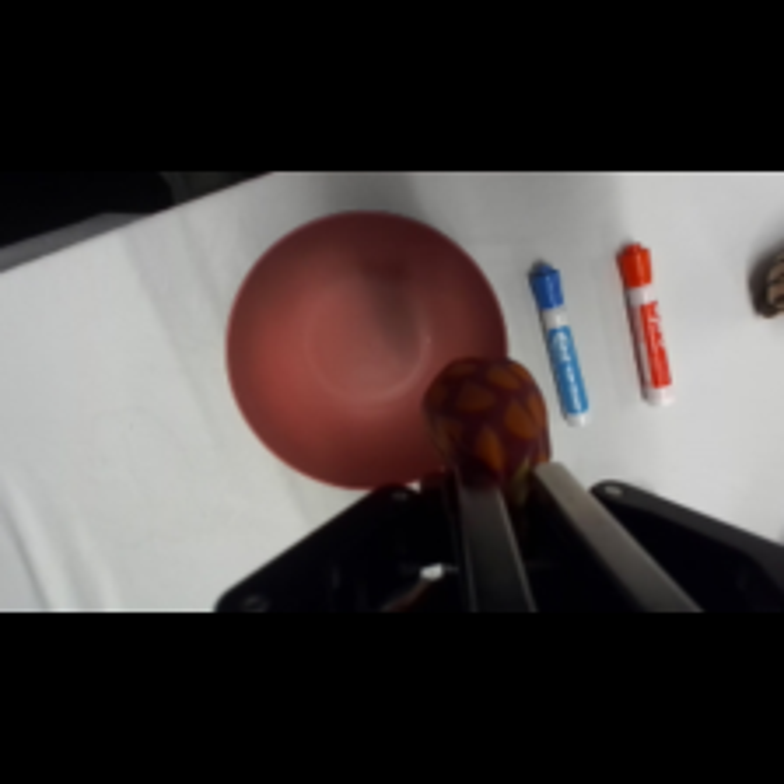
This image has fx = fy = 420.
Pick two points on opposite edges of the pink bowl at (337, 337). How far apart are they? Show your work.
Actual size ≈ 17.4 cm
Opposite edges: (287, 463), (431, 227)
Size in the image = sqrt((431 - 287)^2 + (463 - 227)^2) = 276 px
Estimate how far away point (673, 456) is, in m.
0.35
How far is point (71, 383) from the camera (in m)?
0.32
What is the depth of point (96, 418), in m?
0.33
